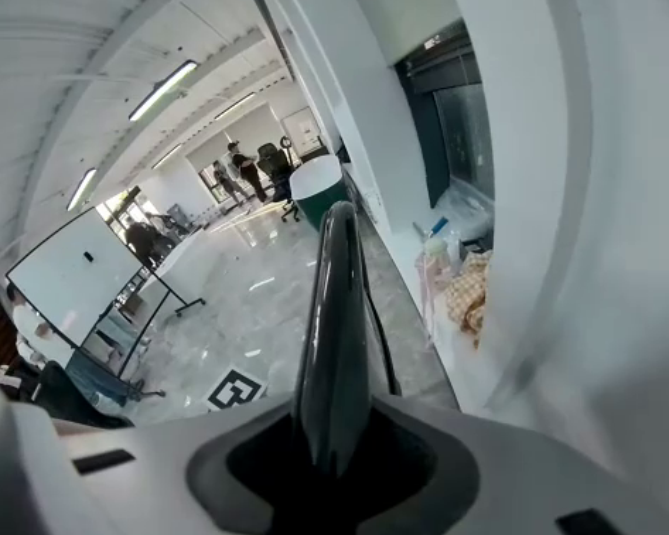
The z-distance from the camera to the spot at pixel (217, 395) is 0.7 feet.
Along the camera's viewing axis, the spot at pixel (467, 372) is 1.8 feet out.
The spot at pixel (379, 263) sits 5.6 feet from the camera.
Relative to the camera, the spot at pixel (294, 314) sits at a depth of 5.4 feet.
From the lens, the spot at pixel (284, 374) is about 4.1 feet away.
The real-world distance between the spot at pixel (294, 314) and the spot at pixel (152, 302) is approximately 8.4 feet.
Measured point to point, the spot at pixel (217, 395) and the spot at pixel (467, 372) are 2.2 feet apart.
